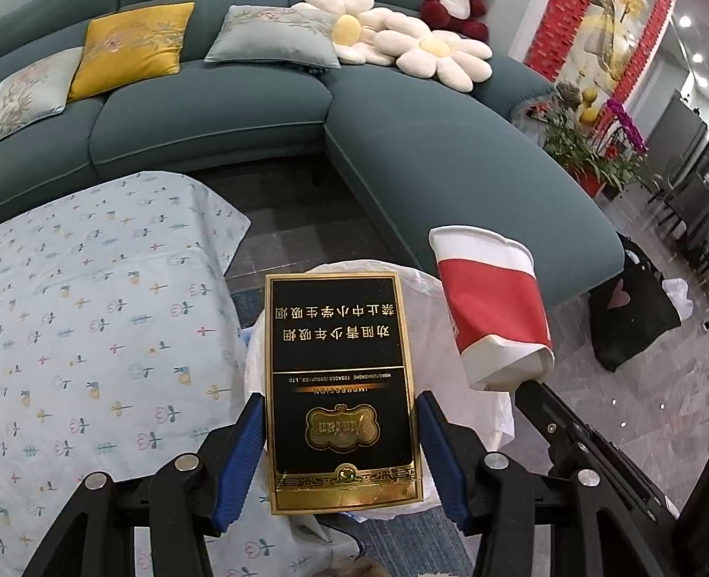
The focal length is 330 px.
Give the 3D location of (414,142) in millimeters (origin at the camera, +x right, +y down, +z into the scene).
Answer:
(139, -337, 700)

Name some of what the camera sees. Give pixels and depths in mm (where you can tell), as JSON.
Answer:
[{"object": "black-and-gold cigarette box", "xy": [341, 392], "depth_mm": 114}, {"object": "bench", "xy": [44, 338]}]

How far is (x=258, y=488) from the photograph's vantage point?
0.712 ft

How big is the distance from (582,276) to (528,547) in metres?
0.803

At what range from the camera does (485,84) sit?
3.655 feet

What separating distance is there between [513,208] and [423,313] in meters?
0.421

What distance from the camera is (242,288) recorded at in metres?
0.851

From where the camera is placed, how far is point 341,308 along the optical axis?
128 mm

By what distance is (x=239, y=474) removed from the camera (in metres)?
0.079

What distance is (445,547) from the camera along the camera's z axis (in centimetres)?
55.0

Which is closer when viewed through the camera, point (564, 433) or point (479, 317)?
point (564, 433)

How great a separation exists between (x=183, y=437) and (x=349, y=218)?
95.4cm

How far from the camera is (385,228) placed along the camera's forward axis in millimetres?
708

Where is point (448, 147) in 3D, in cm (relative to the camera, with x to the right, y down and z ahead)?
(22.5, -33.8, 71.5)

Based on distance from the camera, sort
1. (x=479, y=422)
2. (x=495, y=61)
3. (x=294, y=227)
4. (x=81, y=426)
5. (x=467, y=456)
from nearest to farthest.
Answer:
1. (x=467, y=456)
2. (x=81, y=426)
3. (x=479, y=422)
4. (x=294, y=227)
5. (x=495, y=61)

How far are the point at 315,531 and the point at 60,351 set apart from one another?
0.315 m

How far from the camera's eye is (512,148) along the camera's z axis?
2.712 ft

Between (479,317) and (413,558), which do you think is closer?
(479,317)
